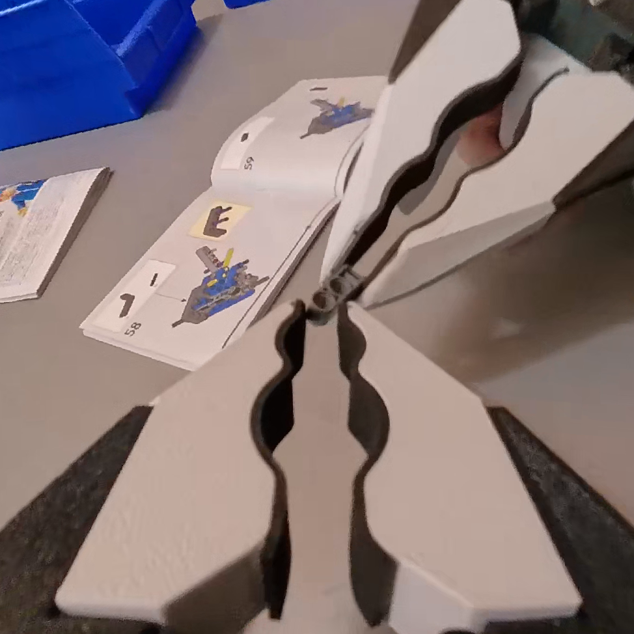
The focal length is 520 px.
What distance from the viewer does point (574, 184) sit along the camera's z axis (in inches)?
6.01

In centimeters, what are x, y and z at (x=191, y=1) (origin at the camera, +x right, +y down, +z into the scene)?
(-12.4, -31.0, 55.5)

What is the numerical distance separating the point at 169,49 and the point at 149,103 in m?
0.068

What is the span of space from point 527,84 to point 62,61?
0.396 meters

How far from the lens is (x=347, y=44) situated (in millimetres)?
456

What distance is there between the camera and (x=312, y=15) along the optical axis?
20.44 inches

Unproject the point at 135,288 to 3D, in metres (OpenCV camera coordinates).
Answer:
(-0.107, -0.015, 0.314)

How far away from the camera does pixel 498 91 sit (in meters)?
0.169

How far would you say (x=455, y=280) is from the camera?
0.249 m

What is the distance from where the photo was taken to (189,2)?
55.0 centimetres

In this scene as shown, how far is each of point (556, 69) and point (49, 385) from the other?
274mm

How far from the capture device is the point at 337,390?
22.7 centimetres

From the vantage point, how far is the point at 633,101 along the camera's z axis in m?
0.156

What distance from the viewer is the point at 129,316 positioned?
11.70 inches

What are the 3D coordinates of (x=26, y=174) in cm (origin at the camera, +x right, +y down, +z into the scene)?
(-25.4, -12.2, 47.7)
